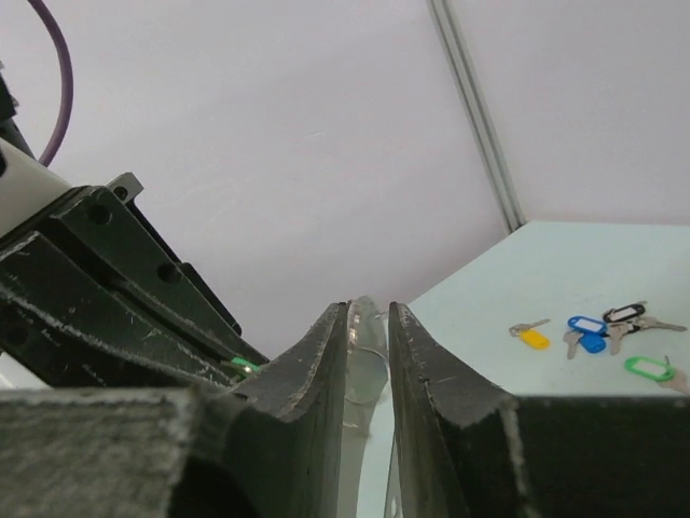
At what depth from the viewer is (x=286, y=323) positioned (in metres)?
0.81

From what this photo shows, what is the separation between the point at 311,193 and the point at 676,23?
55.9cm

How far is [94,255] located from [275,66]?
65.6cm

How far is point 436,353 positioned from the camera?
3.90 inches

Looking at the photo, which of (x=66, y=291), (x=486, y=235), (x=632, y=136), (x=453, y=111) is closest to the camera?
(x=66, y=291)

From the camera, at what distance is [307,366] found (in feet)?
0.30

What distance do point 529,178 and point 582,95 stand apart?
207 millimetres

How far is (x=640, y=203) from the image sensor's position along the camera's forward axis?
702 millimetres

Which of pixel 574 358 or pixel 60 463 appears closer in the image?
pixel 60 463

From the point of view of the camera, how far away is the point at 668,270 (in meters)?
0.57

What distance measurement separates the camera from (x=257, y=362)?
6.77 inches

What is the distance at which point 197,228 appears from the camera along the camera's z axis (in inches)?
28.85

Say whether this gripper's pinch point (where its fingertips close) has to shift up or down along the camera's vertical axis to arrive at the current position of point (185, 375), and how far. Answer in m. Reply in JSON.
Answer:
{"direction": "down", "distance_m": 0.023}

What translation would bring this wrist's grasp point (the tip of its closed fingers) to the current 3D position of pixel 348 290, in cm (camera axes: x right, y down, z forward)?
(0.1, 4.0, 70.0)

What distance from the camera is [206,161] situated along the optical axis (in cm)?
72.6

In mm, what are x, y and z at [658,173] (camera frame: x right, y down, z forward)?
(461, -126, 654)

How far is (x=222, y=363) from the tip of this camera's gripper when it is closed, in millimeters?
59

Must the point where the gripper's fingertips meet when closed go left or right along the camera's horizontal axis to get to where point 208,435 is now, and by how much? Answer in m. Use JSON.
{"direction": "left", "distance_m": 0.017}

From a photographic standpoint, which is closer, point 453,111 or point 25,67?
point 25,67

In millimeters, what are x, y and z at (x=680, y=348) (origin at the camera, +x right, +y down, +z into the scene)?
(340, 90, 448)

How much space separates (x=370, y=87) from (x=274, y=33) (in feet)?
0.60

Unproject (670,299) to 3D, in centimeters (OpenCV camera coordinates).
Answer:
(38.2, 4.8, 52.1)

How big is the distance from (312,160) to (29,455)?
2.569ft

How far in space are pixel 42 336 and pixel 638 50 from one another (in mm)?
724

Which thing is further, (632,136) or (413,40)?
(413,40)

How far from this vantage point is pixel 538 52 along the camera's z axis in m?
0.73

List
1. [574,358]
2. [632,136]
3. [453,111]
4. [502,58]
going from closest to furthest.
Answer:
[574,358] → [632,136] → [502,58] → [453,111]
